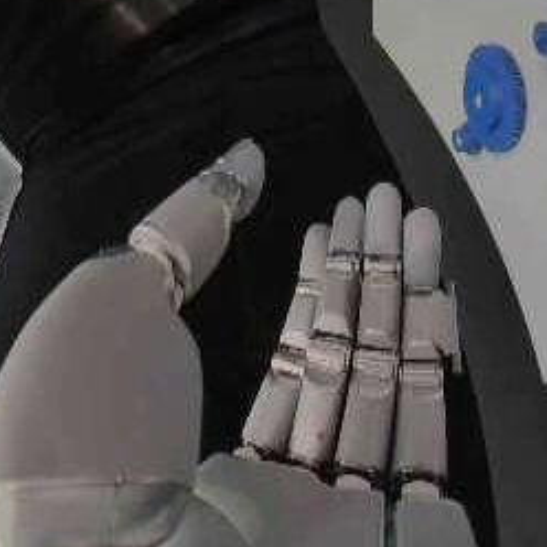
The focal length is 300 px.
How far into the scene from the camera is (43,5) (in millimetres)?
810

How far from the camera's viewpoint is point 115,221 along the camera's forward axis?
2.953ft

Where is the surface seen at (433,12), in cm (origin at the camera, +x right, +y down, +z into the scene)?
(14.3, -17.6, 20.4)

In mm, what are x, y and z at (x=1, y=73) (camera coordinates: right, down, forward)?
(-1330, -842, 972)

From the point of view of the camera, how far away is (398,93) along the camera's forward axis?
0.353 metres

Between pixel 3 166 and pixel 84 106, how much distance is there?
1.929ft

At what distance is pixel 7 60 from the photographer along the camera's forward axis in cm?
93.6

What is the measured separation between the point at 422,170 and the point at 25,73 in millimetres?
1711

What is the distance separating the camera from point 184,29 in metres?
1.119

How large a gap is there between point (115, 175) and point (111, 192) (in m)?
0.073

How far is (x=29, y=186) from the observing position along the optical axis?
1219 mm

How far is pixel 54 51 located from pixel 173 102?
2.189 ft

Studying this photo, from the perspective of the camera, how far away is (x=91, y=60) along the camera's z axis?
1.124 meters

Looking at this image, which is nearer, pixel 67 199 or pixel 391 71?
pixel 391 71

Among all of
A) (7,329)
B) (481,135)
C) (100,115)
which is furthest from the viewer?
(100,115)

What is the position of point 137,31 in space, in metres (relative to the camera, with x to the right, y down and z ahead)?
(-0.565, -0.868, 1.072)

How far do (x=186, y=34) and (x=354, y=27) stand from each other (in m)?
1.028

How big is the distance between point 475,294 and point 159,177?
92.3 centimetres

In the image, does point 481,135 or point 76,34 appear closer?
point 481,135

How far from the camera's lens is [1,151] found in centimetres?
122.1

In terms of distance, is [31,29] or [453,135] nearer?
[453,135]

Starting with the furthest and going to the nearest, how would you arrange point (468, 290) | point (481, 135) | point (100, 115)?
point (100, 115) → point (468, 290) → point (481, 135)

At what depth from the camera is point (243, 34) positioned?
3.591 ft
